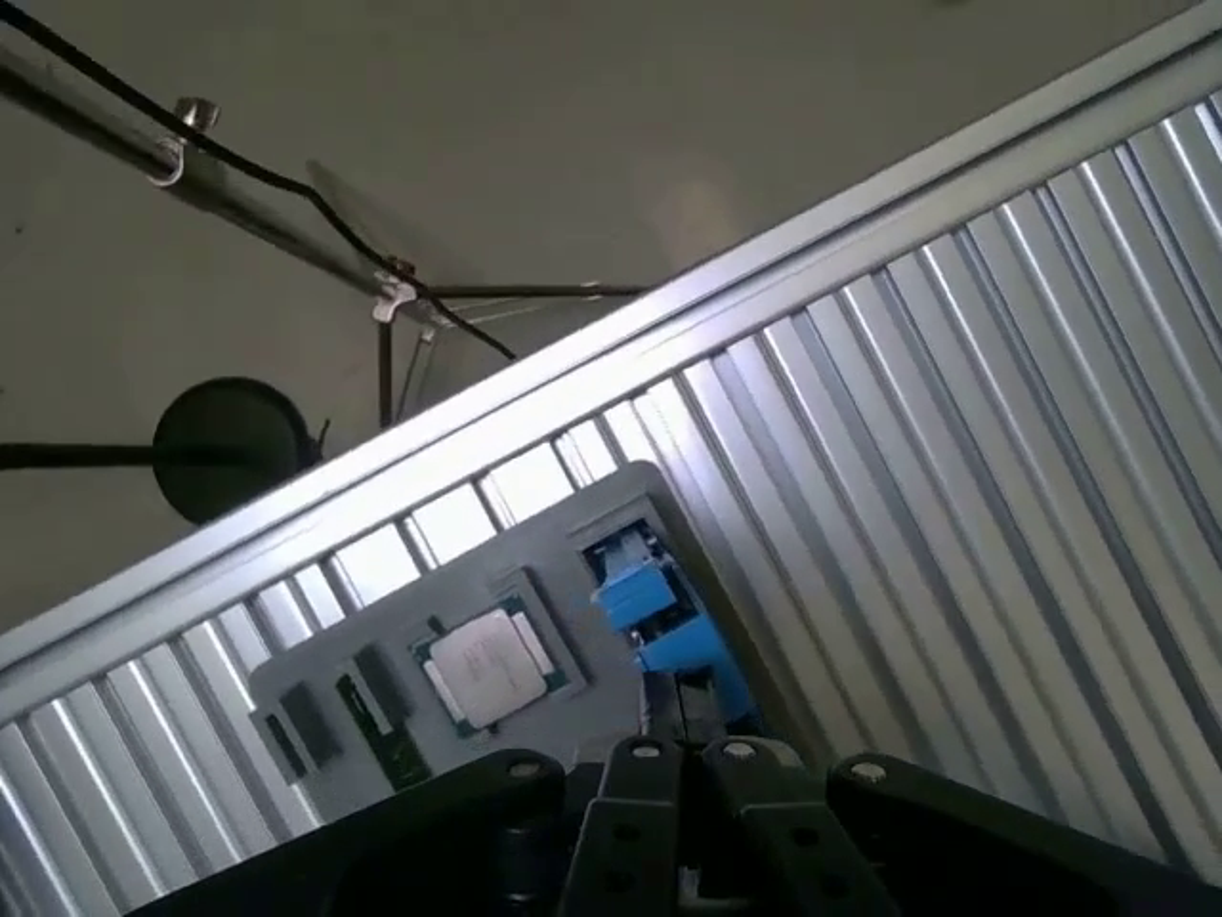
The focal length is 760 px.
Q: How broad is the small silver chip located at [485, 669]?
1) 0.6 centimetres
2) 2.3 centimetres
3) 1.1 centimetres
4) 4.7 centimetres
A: 4
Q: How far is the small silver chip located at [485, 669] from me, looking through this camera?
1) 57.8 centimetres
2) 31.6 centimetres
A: 2
